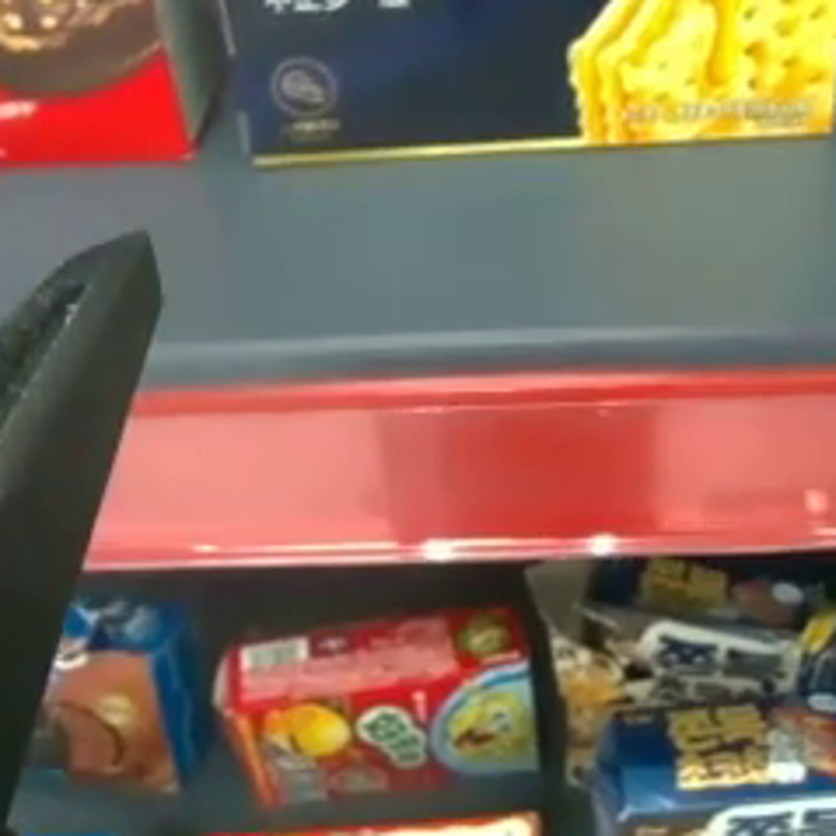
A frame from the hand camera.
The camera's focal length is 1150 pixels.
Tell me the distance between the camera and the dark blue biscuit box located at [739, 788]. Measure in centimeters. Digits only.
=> 40.4
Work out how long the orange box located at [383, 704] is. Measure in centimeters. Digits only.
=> 14.0
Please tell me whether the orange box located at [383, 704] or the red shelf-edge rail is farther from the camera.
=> orange box
